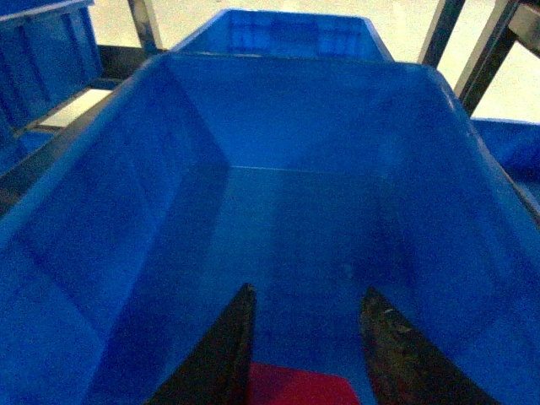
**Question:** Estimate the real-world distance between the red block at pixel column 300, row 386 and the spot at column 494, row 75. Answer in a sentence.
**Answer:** The distance from the red block at pixel column 300, row 386 to the spot at column 494, row 75 is 868 mm.

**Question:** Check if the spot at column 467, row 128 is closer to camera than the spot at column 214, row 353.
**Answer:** no

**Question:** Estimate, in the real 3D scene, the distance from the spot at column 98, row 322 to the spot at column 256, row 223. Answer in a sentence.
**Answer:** The straight-line distance between the spot at column 98, row 322 and the spot at column 256, row 223 is 210 mm.

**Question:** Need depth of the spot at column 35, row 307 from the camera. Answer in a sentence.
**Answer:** The spot at column 35, row 307 appears at a camera distance of 211 mm.

